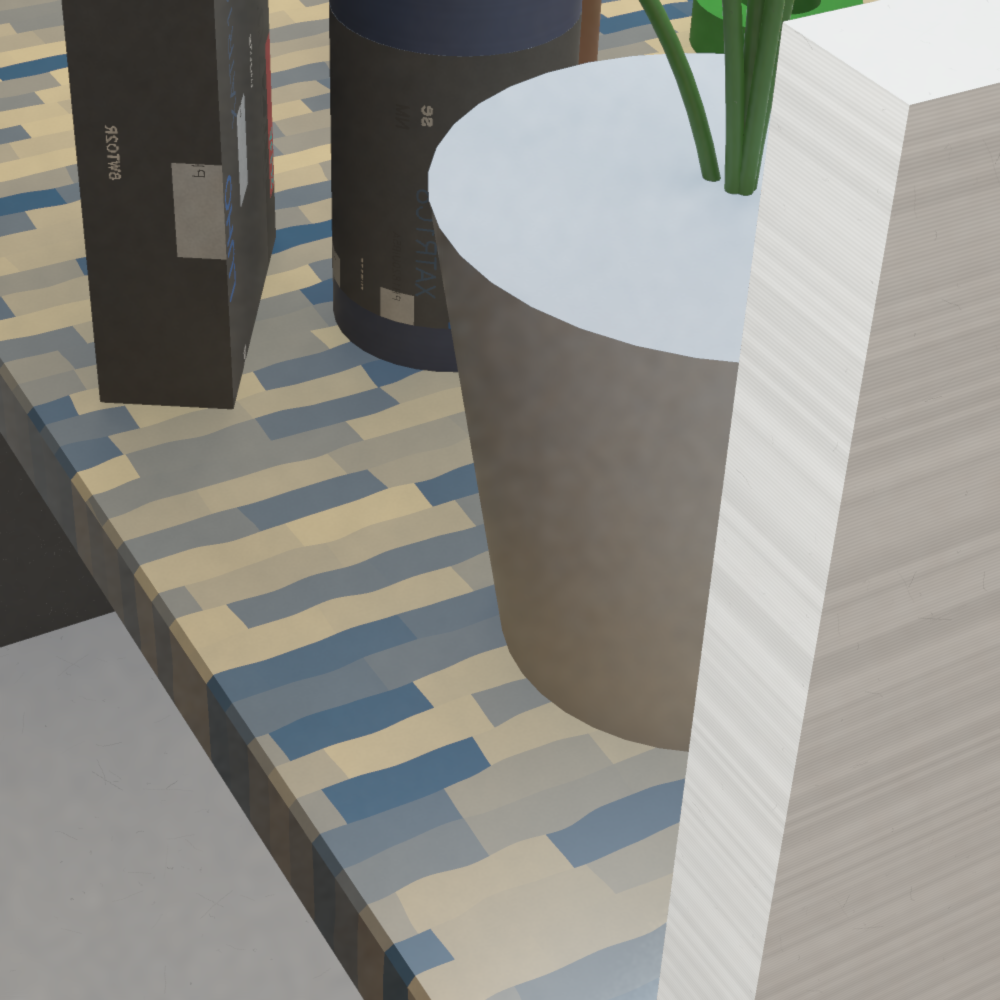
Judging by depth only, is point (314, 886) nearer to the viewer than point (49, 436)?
Yes
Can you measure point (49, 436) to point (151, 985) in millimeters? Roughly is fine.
799 mm
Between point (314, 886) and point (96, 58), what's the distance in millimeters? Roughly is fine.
214 mm
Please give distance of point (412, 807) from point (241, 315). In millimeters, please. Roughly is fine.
182 mm
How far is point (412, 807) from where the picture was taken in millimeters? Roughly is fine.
466 mm
